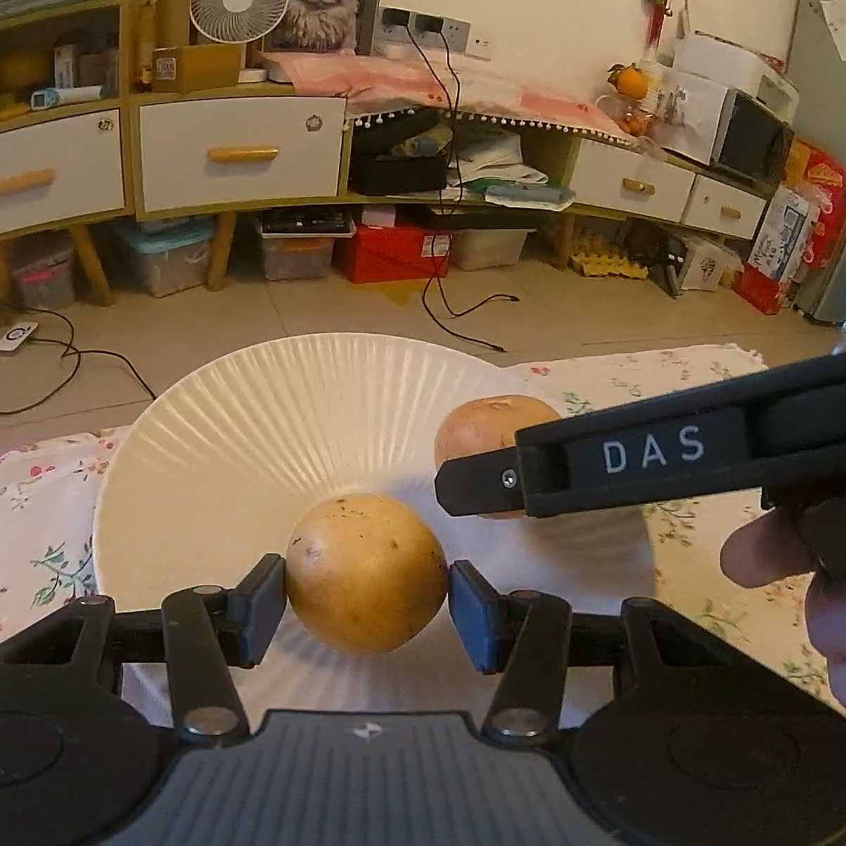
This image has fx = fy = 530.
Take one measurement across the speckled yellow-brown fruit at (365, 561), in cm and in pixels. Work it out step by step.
Real size ≈ 4.7 cm
Endpoints: (364, 493), (368, 654)
Apparent size = sqrt((368 - 364)^2 + (654 - 493)^2) = 161 px
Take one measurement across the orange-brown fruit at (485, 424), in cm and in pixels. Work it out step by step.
Real size ≈ 4.3 cm
Endpoints: (434, 440), (549, 406)
Apparent size = sqrt((549 - 434)^2 + (440 - 406)^2) = 120 px
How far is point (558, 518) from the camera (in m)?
0.213
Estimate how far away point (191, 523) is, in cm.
18.8
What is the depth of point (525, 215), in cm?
110.3
